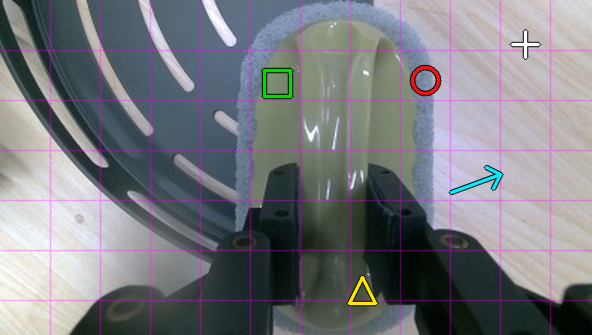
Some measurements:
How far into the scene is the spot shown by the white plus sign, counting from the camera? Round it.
21 cm

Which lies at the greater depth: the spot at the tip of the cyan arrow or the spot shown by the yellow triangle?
the spot at the tip of the cyan arrow

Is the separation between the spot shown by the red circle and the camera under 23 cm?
yep

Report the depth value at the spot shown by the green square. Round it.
10 cm

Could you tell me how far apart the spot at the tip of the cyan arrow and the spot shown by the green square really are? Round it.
18 cm

